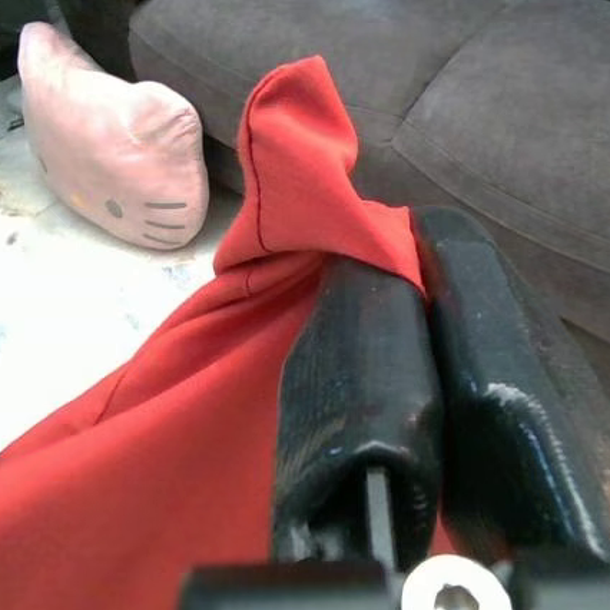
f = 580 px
What does the pink pillow measure across?
Approx. 37.4 cm.
